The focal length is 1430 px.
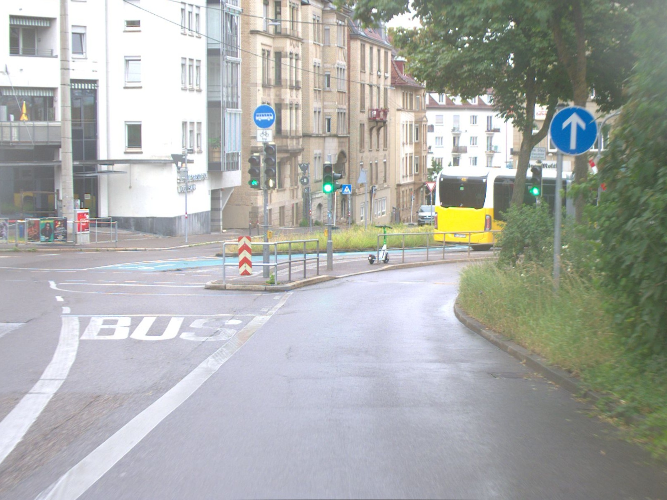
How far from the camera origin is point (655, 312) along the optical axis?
13.3 m

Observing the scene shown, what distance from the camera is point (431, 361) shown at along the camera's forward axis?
16.4m

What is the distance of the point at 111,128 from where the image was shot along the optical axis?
233 ft

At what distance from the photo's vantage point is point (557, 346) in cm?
1554

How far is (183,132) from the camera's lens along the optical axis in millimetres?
71020

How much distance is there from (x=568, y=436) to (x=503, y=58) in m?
17.7

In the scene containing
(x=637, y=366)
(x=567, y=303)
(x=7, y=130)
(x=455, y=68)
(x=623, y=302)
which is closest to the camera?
(x=637, y=366)

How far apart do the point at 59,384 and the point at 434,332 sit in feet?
25.8

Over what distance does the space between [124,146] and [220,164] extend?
6721 mm

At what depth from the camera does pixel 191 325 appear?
2108 centimetres

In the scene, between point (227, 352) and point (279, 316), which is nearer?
point (227, 352)

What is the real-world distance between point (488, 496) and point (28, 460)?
3133 millimetres

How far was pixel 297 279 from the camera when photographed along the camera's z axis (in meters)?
32.7

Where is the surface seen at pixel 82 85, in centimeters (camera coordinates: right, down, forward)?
(-1007, -657, 5736)

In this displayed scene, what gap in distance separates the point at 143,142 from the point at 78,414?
2618 inches

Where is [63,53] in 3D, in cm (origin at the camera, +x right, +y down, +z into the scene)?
(-1286, -930, 6829)

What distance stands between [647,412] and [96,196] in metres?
61.6

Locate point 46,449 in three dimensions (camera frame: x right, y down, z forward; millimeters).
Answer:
(-1980, 1367, 9872)

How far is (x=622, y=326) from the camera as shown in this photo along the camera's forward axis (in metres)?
13.9

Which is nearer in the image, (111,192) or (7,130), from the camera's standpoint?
(7,130)

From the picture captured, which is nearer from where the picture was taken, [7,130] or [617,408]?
[617,408]

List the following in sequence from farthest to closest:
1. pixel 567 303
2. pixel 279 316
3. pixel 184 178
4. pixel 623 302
1. pixel 184 178
2. pixel 279 316
3. pixel 567 303
4. pixel 623 302

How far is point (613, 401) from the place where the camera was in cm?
1164
